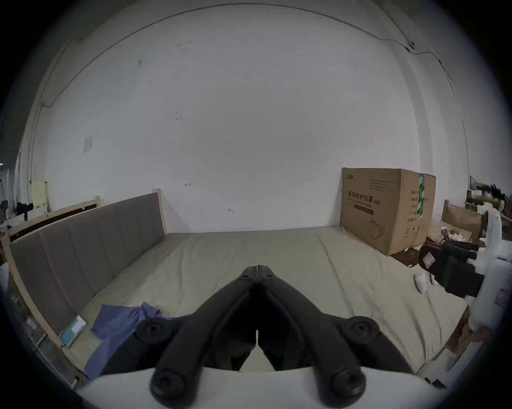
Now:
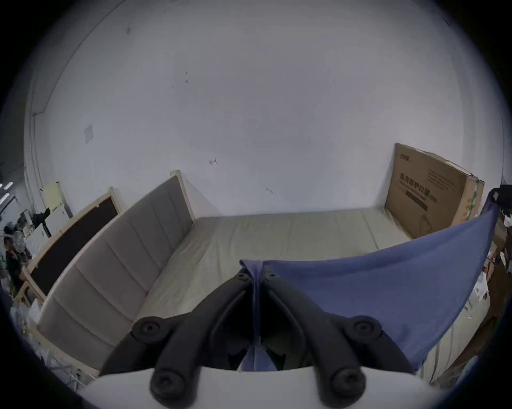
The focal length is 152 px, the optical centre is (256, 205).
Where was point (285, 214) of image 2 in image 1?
[244, 232]
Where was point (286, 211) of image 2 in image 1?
[245, 230]
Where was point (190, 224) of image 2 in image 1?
[160, 237]
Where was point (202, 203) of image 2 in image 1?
[175, 220]
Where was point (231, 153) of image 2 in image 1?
[202, 178]
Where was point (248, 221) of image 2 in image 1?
[211, 236]
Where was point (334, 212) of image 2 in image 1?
[288, 231]
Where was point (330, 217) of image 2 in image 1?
[284, 234]
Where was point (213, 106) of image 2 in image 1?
[193, 139]
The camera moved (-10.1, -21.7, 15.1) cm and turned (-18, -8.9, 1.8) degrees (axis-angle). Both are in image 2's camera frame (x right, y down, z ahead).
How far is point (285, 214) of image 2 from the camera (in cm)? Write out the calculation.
Match in image 1: (244, 232)
Lens distortion: small
Without the rotation = (244, 232) rotated by (18, 8.9, -1.8) degrees = (268, 184)
Parallax in y = 184 - 214 = -30 px
Pixels from centre = 184 - 205 = -21 px
Depth = (focal length * move down - pixels from centre * move ahead) / parallax = (152 * (-21.7) - (-21) * 15.1) / (-30) = (-3298.4 - (-317.1)) / (-30) = -2981.3 / (-30) = 99.4 cm
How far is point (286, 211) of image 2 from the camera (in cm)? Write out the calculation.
Match in image 1: (245, 230)
Lens distortion: small
Without the rotation = (245, 230) rotated by (18, 8.9, -1.8) degrees = (269, 182)
Parallax in y = 182 - 211 = -29 px
Pixels from centre = 182 - 205 = -23 px
Depth = (focal length * move down - pixels from centre * move ahead) / parallax = (152 * (-21.7) - (-23) * 15.1) / (-29) = (-3298.4 - (-347.3)) / (-29) = -2951.1 / (-29) = 101.8 cm
